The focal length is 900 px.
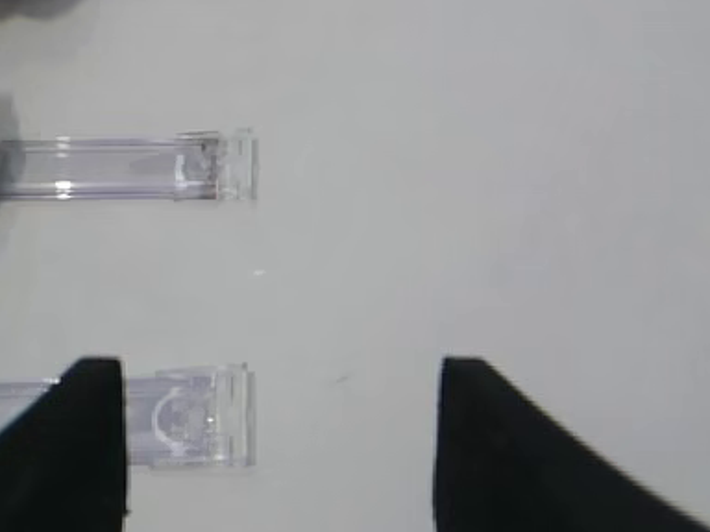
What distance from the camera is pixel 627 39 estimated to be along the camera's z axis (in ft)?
1.547

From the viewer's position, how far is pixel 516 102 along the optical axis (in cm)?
44.5

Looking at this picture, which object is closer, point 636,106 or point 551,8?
point 636,106

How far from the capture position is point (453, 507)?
0.115 m

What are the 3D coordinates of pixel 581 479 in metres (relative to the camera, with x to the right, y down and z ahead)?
(0.021, 0.020, 0.089)

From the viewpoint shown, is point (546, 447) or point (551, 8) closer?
point (546, 447)

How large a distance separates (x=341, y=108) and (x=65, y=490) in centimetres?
36.2

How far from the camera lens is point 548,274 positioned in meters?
0.390

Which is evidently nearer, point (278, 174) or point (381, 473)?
point (381, 473)

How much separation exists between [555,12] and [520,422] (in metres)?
0.420

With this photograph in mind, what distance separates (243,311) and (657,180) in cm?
19.7

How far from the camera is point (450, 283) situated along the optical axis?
1.261 feet

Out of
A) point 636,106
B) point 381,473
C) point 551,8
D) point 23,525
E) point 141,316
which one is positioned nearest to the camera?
point 23,525

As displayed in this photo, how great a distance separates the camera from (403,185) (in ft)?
1.356

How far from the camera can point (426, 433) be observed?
1.133 ft

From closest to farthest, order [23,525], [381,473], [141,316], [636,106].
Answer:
[23,525], [381,473], [141,316], [636,106]

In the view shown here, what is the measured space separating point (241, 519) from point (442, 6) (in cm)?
29.2

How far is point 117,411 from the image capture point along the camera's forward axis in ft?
0.373

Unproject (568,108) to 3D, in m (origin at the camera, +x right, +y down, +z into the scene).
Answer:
(0.103, -0.077, 0.444)

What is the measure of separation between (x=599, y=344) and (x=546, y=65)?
0.159 meters

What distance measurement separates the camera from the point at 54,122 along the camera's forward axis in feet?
1.394

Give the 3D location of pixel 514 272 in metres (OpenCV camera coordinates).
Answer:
(0.067, 0.003, 0.389)

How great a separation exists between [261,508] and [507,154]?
201 millimetres
